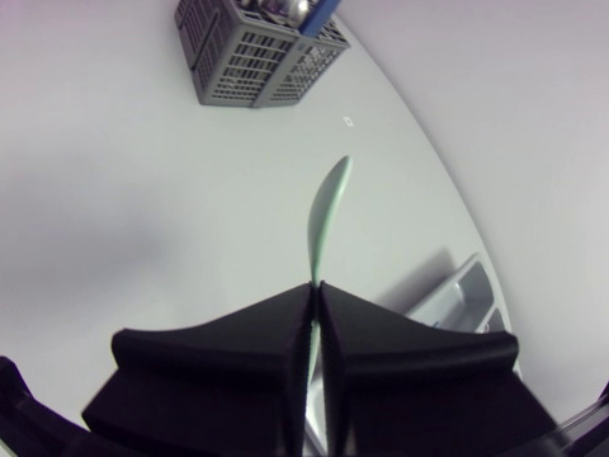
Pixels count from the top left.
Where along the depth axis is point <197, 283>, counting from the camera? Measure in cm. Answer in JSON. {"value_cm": 21.9}
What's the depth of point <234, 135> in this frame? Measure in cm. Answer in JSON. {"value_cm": 29.7}
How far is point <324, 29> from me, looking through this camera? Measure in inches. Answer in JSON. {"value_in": 10.5}
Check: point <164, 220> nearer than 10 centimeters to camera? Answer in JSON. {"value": false}
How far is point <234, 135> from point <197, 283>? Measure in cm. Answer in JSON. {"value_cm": 16.6}
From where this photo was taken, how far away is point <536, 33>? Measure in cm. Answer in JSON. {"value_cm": 33.1}
